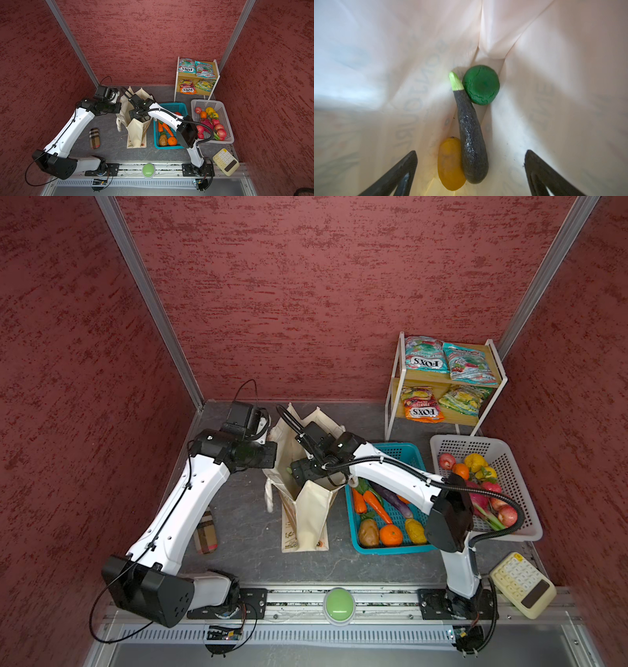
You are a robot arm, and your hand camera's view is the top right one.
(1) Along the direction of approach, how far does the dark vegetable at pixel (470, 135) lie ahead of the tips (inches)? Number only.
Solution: 2.7
